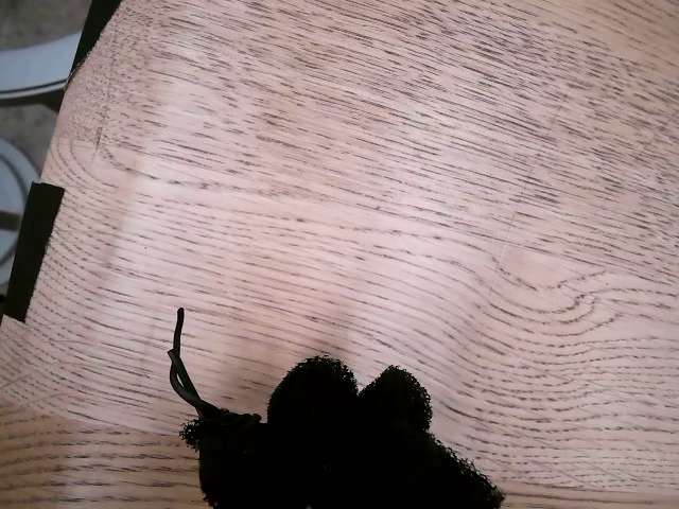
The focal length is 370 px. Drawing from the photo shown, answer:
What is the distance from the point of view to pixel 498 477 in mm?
159
